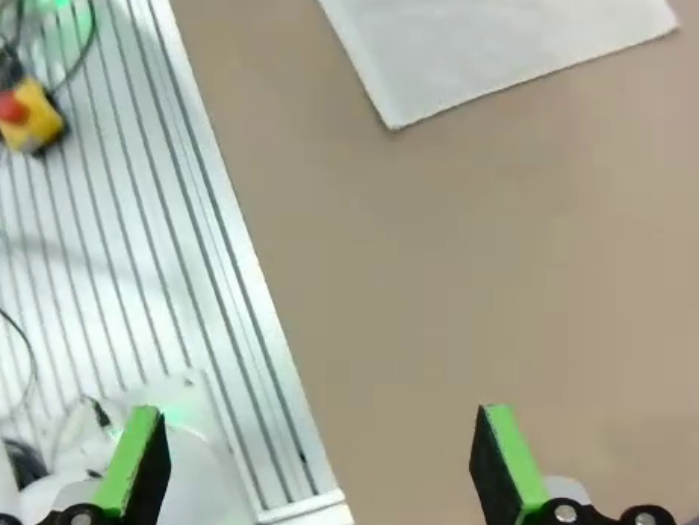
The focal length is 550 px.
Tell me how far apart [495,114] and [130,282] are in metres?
0.44

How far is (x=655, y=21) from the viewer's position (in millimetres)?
460

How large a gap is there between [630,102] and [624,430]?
0.956ft

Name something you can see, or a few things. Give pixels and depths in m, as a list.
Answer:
- red button (23, 111): 0.590 m

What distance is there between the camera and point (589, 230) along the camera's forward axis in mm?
439

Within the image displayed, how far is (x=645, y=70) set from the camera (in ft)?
1.49

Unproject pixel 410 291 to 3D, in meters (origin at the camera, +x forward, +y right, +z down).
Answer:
(0.448, 0.050, 0.023)

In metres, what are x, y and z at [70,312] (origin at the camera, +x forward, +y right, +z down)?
(0.618, -0.344, 0.061)

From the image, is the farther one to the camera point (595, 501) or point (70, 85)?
point (70, 85)

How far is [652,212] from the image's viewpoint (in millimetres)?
435

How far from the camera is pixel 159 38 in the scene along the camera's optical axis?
0.67m

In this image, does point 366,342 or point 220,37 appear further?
point 220,37

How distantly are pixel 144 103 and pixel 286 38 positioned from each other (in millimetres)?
255

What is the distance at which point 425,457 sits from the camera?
0.43 meters

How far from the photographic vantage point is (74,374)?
606 mm

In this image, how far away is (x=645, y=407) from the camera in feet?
1.35

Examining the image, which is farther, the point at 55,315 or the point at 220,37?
the point at 55,315

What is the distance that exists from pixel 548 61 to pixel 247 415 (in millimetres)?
473
